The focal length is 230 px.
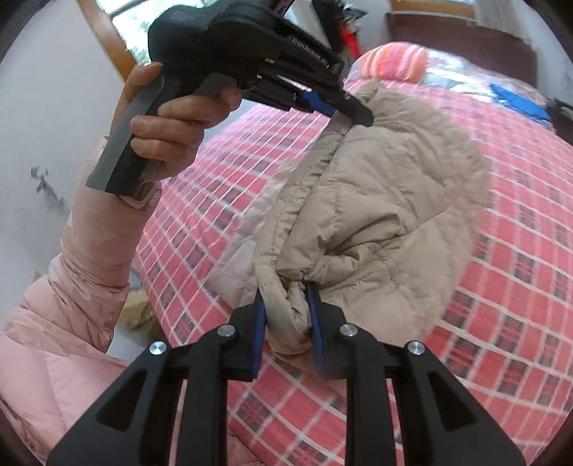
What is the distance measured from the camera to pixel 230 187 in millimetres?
511

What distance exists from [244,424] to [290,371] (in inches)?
4.00

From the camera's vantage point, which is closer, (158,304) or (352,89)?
(158,304)

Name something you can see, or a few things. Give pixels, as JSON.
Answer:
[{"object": "jacket", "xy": [388, 199]}]

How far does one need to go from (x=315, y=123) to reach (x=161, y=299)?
56.7 cm

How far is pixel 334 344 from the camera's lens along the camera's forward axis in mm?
73

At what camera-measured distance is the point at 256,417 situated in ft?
0.695

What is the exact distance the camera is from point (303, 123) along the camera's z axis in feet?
1.872

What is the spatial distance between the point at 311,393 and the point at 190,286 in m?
0.283

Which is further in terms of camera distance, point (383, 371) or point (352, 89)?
point (352, 89)

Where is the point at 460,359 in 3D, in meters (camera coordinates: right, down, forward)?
(0.197, 0.142, 0.165)

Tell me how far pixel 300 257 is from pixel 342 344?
62mm

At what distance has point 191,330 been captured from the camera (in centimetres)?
32.7

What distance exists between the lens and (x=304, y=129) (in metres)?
0.549

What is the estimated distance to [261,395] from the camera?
0.232m

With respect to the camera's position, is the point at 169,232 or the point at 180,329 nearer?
the point at 180,329

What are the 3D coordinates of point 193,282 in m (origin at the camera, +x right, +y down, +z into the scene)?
(-0.173, 0.091, 0.385)

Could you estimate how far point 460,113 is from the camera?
15.26 inches
